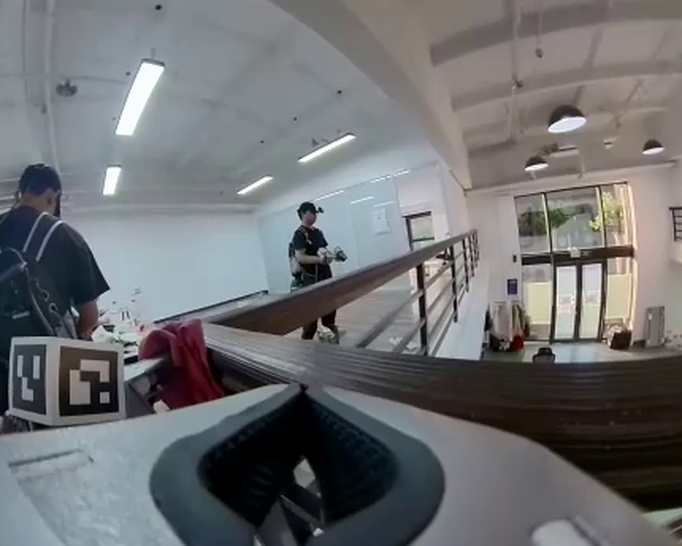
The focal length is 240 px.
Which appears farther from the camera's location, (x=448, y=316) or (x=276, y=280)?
(x=276, y=280)

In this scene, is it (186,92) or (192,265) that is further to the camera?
(192,265)

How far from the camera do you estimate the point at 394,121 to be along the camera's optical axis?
14.421 feet

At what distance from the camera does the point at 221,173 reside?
5524mm

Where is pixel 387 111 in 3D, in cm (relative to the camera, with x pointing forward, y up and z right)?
(413.7, 308.1, 97.4)

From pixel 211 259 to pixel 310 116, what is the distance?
166.73 inches

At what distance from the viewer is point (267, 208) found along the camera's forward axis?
6.498 metres

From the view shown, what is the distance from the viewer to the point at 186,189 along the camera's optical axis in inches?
193.44

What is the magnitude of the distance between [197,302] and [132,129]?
15.076 ft

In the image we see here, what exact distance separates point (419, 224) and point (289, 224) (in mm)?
4174

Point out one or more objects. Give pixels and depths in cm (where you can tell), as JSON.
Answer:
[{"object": "handrail", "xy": [535, 396]}, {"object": "cloth", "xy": [178, 361], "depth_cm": 22.9}]

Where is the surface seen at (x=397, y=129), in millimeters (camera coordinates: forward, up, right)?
(4461, 2893, 1204)

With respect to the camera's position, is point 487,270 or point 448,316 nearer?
point 448,316

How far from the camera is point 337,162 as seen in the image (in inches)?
206.99

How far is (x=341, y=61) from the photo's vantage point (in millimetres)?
2756

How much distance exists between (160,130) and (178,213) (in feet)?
7.747

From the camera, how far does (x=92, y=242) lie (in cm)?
344.6

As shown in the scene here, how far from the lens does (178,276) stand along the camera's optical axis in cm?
502.7
